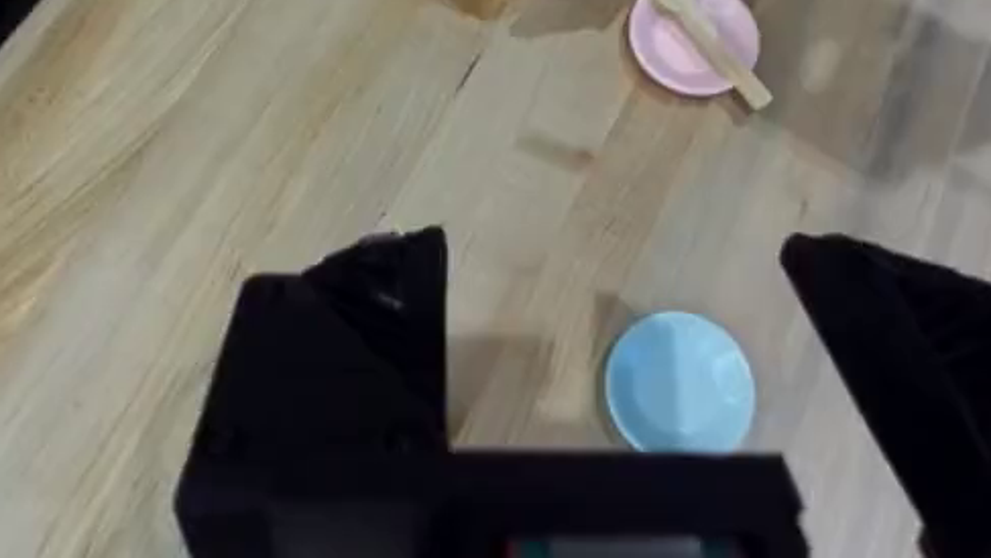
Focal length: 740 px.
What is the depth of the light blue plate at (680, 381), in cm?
39.5
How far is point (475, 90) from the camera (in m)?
0.441
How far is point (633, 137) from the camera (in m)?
0.438
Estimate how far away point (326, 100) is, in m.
0.433
